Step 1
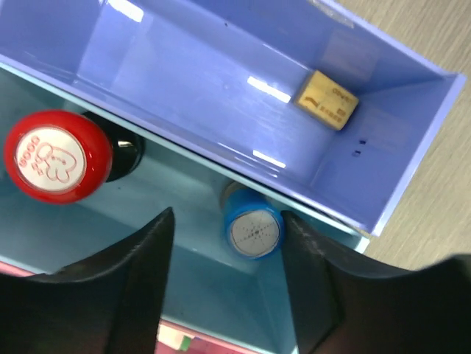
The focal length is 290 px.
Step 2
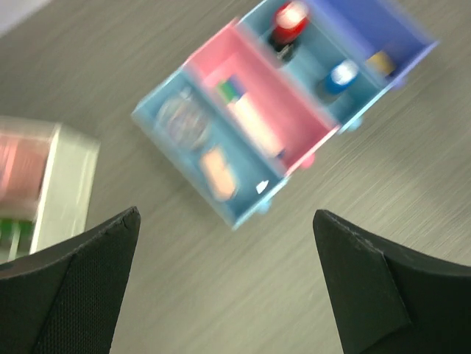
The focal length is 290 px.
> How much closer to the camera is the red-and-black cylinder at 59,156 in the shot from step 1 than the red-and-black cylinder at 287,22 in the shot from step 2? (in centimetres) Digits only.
20.7
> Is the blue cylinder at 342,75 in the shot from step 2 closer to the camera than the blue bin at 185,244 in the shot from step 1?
no
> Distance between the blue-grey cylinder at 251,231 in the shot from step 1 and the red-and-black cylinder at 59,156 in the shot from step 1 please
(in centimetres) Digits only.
8.1
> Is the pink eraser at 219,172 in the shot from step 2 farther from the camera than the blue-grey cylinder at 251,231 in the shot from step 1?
yes
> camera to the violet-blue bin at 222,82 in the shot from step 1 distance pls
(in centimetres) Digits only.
17.4
